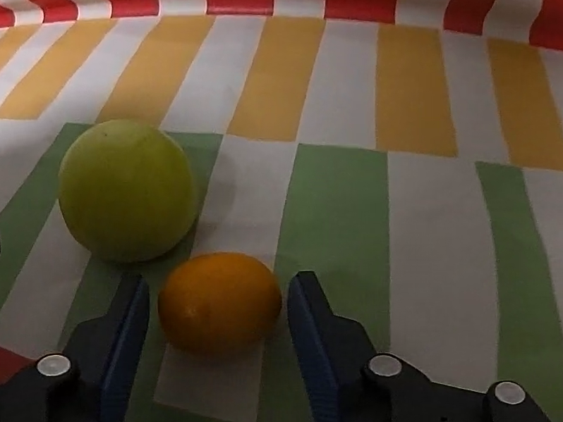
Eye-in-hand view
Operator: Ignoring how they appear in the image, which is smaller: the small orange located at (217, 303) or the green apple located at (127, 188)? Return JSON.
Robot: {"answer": "small orange"}
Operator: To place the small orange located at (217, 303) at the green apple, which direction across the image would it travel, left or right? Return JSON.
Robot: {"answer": "left"}
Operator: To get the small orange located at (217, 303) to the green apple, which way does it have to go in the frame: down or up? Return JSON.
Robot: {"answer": "up"}
